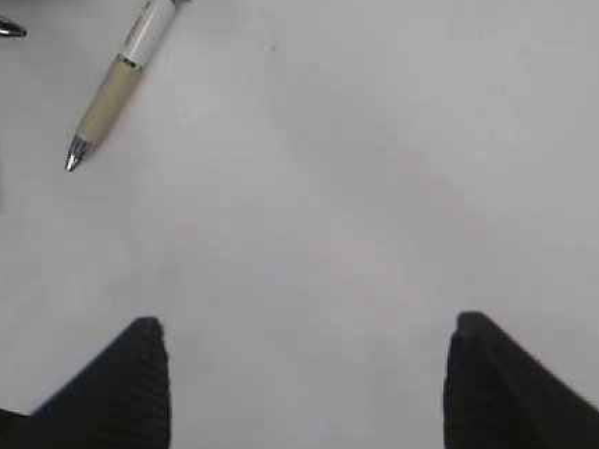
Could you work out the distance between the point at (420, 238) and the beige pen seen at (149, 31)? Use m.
Around 0.149 metres, point to point.
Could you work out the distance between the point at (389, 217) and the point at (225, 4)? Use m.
Around 0.118 metres, point to point.
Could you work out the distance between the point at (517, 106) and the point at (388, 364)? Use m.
Around 0.131 metres, point to point.
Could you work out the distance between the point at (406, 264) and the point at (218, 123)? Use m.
Around 0.106 metres, point to point.
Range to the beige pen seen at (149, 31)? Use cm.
Around 28.7 centimetres.
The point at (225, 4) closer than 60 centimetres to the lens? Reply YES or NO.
YES
